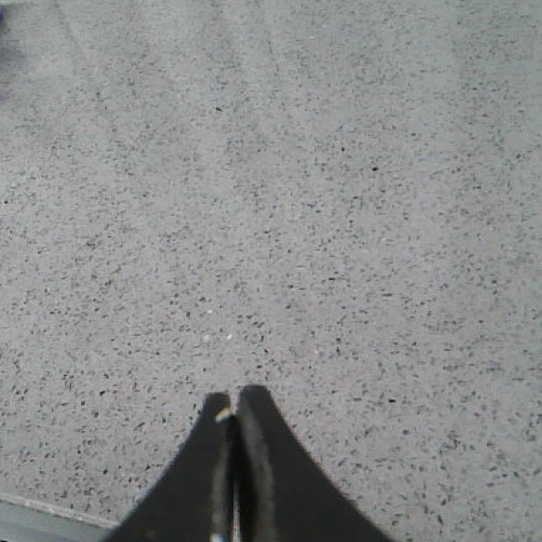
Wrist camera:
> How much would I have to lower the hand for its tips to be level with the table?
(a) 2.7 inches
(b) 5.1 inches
(b)
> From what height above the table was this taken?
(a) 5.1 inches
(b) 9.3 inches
(b)
